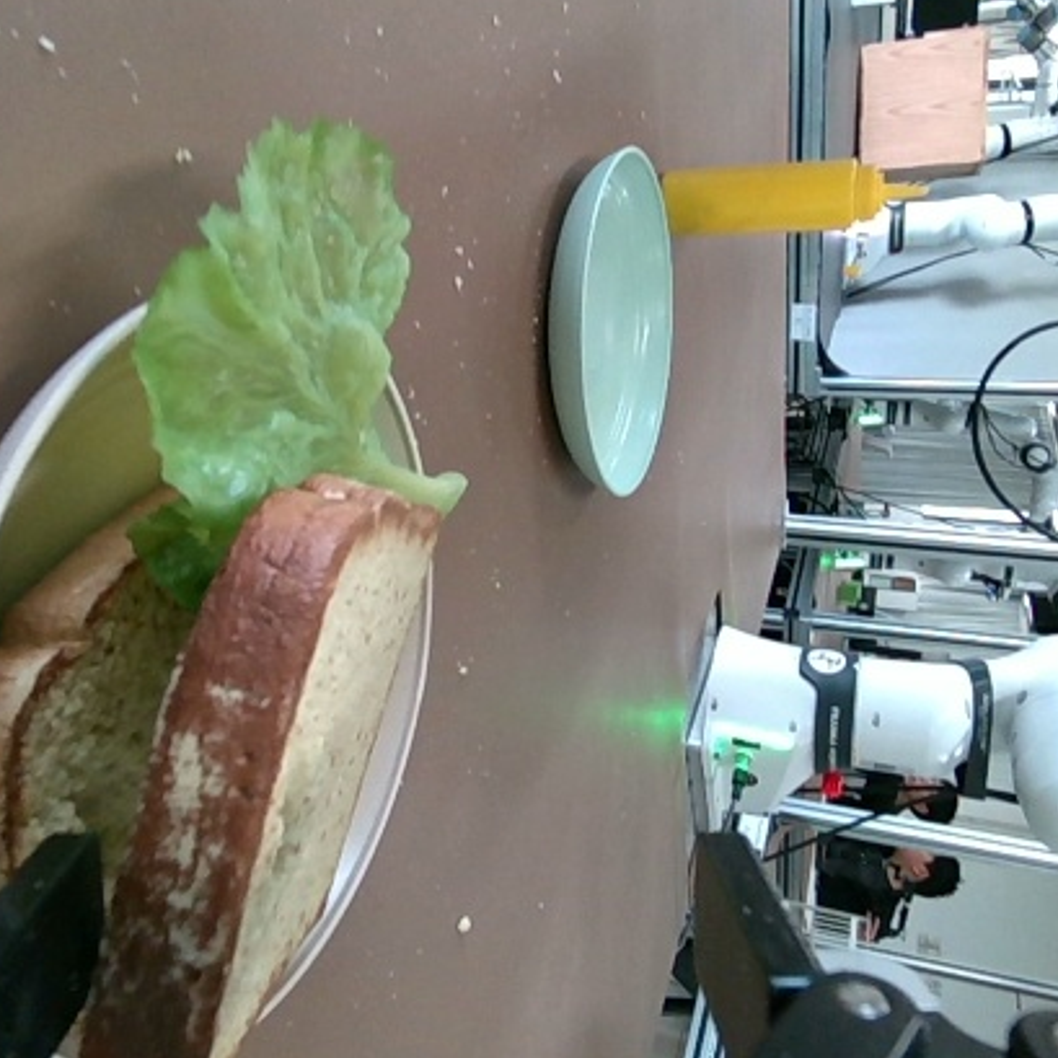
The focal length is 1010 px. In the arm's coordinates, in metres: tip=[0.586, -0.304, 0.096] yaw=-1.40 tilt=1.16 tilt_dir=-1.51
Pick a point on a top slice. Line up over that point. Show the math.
Top slice: pixel (265, 748)
Going straight down, the gripper lands at: (292, 827)
Error right in the picture ≈ -0.014 m
Error up in the picture ≈ 0.022 m
Picture right, in the arm's axes = (cos(yaw), sin(yaw)) = (cos(-1.40), sin(-1.40)) = (0.170, -0.985)
Picture up, in the arm's axes = (-sin(yaw), cos(yaw)) = (0.985, 0.170)
Move = error right × picture right + error up × picture up = -0.014 × (0.170, -0.985) + 0.022 × (0.985, 0.170) = (0.019, 0.018) m
New position = tip + move = (0.586, -0.304) + (0.019, 0.018) = (0.605, -0.286) m
Distance to move = √(0.019² + 0.018²) = 0.026 m
Lined up before the move (within 0.02 m)? 0.026 ≥ 0.02, so no
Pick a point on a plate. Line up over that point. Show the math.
Plate: pixel (65, 469)
Going straight down, the gripper lands at: (292, 827)
Error right in the picture ≈ 0.029 m, ignoring height (the point only appears left of the landing spot because of the viewpoint)
Error up in the picture ≈ 0.054 m
Picture right, in the arm's axes = (cos(yaw), sin(yaw)) = (cos(-1.40), sin(-1.40)) = (0.170, -0.985)
Picture up, in the arm's axes = (-sin(yaw), cos(yaw)) = (0.985, 0.170)
Move = error right × picture right + error up × picture up = 0.029 × (0.170, -0.985) + 0.054 × (0.985, 0.170) = (0.058, -0.019) m
New position = tip + move = (0.586, -0.304) + (0.058, -0.019) = (0.644, -0.323) m
Distance to move = √(0.058² + (-0.019)²) = 0.061 m
Lined up before the move (within 0.02 m)? 0.061 ≥ 0.02, so no
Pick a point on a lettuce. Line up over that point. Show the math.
Lettuce: pixel (275, 319)
Going straight down, the gripper lands at: (292, 827)
Error right in the picture ≈ 0.042 m
Error up in the picture ≈ 0.085 m
Picture right, in the arm's axes = (cos(yaw), sin(yaw)) = (cos(-1.40), sin(-1.40)) = (0.170, -0.985)
Picture up, in the arm's axes = (-sin(yaw), cos(yaw)) = (0.985, 0.170)
Move = error right × picture right + error up × picture up = 0.042 × (0.170, -0.985) + 0.085 × (0.985, 0.170) = (0.091, -0.027) m
New position = tip + move = (0.586, -0.304) + (0.091, -0.027) = (0.677, -0.331) m
Distance to move = √(0.091² + (-0.027)²) = 0.095 m
Lined up before the move (within 0.02 m)? 0.095 ≥ 0.02, so no
